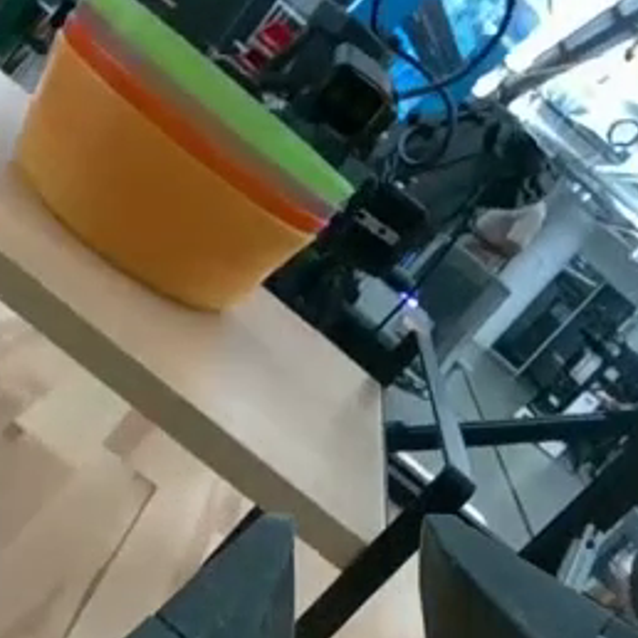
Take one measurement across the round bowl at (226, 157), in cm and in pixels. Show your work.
Actual size ≈ 10.3 cm
Edges: (67, 24), (319, 228)
Size in pixels = √((319 - 67)² + (228 - 24)²) = 324 px
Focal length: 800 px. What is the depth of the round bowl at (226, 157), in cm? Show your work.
Depth = focal length · actual size / size in pixels = 800 · 10.3 / 324 = 25.4 cm
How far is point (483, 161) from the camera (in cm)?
77.5
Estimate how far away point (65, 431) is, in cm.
46.8
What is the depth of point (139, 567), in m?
0.41
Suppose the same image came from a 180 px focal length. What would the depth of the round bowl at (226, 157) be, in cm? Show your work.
Depth = focal length · actual size / size in pixels = 180 · 10.3 / 324 = 5.7 cm
